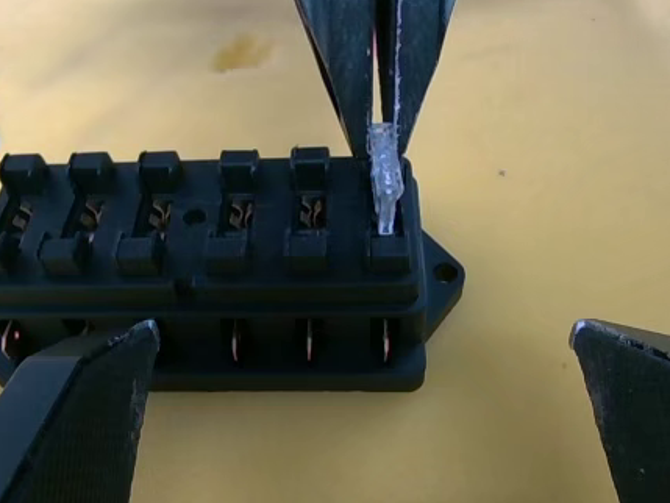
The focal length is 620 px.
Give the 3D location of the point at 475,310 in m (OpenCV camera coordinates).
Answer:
(0.030, 0.013, 0.130)

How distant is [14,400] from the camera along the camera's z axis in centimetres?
6.4

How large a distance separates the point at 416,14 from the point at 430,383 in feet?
0.22

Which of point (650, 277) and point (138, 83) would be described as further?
point (138, 83)

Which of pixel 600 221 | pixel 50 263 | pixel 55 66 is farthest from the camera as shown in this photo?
pixel 55 66

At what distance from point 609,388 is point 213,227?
71 millimetres

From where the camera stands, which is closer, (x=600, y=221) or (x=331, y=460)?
(x=331, y=460)

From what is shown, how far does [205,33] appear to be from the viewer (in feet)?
0.64

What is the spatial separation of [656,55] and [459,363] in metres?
0.12

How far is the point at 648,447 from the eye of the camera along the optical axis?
0.08 m

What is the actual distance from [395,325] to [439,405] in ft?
0.06

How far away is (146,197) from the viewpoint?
0.394 feet

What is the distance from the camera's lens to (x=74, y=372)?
0.07 metres

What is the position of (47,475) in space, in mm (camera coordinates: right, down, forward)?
(-30, 23, 60)

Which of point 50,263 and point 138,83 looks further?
point 138,83

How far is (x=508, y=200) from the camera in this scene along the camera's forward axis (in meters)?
0.15

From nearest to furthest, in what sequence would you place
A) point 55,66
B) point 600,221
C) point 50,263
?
1. point 50,263
2. point 600,221
3. point 55,66

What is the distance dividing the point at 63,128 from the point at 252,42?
6.2cm

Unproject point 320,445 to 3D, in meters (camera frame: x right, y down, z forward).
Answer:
(-0.003, 0.037, 0.113)

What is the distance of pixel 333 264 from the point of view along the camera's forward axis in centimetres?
10.7

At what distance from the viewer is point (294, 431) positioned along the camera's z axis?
11.4 centimetres

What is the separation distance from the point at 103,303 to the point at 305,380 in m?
0.04

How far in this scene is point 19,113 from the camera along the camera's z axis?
0.17 metres
